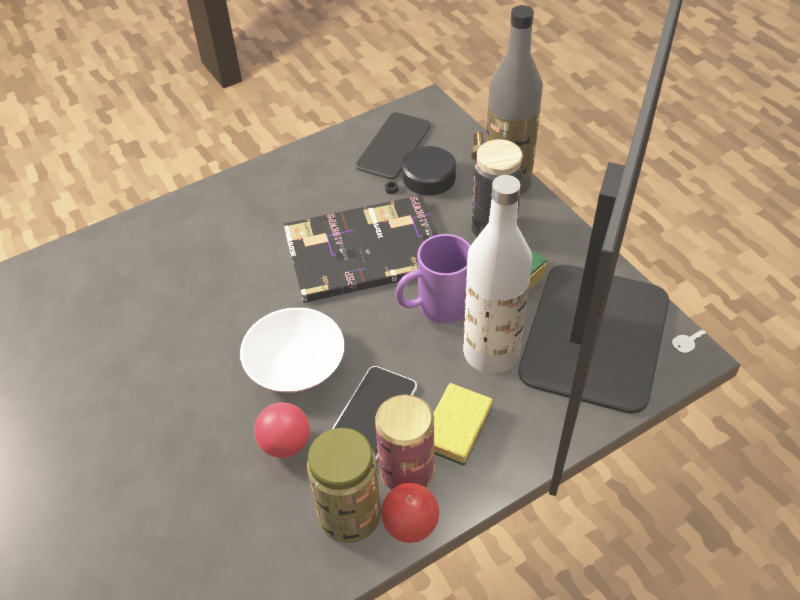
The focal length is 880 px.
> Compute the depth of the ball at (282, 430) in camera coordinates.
1.04 metres
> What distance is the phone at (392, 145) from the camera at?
1.44 metres
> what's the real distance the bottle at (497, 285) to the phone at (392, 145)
0.50 metres
